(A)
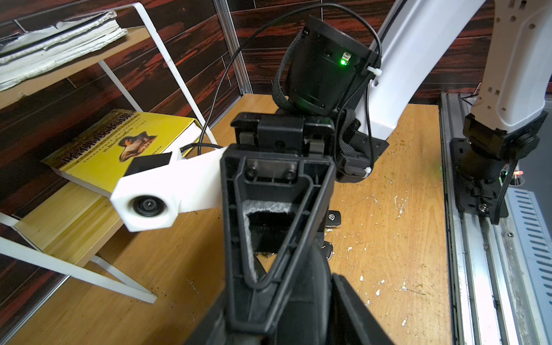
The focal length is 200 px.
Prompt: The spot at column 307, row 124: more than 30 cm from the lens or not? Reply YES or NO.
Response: NO

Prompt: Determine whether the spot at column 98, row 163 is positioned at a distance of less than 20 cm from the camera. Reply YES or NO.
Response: NO

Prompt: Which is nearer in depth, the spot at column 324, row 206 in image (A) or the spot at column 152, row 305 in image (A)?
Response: spot at column 324, row 206 in image (A)

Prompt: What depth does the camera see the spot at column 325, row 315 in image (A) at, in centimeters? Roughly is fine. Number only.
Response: 7

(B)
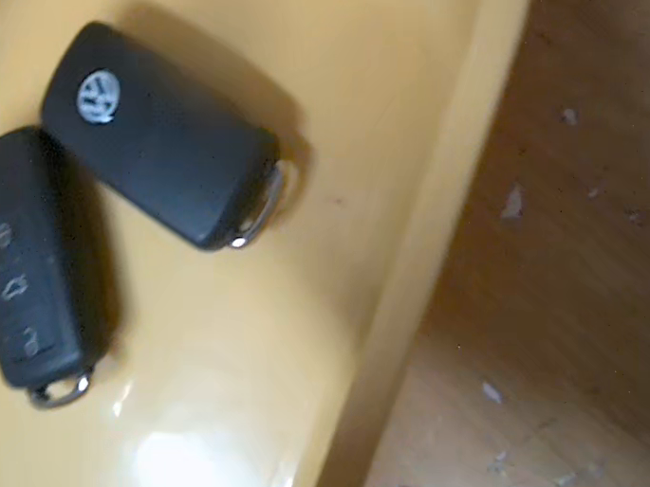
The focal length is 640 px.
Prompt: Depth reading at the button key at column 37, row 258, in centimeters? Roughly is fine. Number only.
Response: 16

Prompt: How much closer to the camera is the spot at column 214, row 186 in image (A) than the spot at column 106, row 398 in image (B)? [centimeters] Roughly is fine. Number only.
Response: 4

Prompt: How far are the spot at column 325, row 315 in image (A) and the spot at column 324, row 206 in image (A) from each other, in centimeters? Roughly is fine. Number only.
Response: 5

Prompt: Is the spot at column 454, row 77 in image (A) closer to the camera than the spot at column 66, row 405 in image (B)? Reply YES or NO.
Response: NO

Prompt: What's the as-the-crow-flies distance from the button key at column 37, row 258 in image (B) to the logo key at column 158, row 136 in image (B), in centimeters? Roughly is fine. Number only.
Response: 4

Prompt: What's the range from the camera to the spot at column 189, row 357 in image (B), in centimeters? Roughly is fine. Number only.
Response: 16

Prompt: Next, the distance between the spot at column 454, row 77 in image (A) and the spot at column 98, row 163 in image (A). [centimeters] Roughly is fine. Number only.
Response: 86

